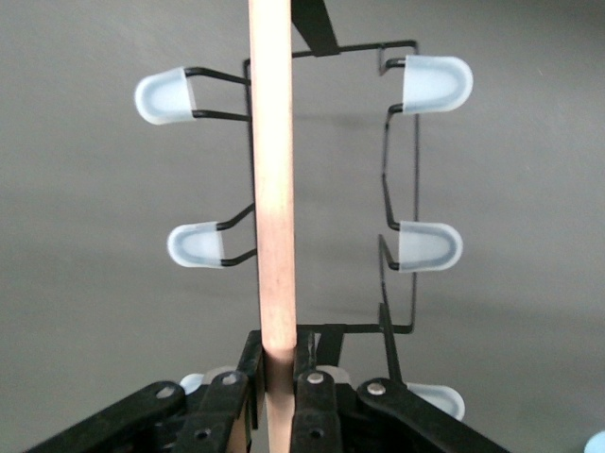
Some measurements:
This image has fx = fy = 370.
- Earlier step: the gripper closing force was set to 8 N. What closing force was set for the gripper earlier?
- 8 N
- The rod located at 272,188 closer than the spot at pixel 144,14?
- yes
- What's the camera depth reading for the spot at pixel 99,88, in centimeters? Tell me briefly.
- 42.3cm.
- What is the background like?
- A plain grey surface
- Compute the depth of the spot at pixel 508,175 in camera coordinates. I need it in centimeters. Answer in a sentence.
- That's 45.5cm.
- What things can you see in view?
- A wooden stick, a black gripper, and a black wire rack with whitish rounded tips.
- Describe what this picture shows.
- A black gripper holds a light wooden stick upright in front of a black wire rack with pale, translucent rounded tips, against a plain grey background.
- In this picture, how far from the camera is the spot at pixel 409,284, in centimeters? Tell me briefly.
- 49.1cm or so.
